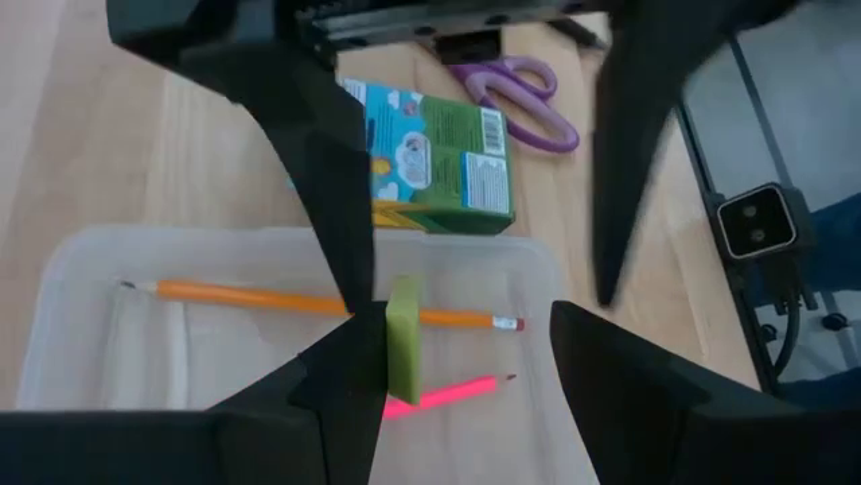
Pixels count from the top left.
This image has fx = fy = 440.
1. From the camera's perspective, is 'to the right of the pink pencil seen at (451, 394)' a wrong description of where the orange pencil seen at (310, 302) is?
yes
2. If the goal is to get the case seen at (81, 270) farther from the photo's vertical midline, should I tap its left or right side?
right
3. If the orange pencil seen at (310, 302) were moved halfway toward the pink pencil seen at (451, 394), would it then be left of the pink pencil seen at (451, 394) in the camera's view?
yes
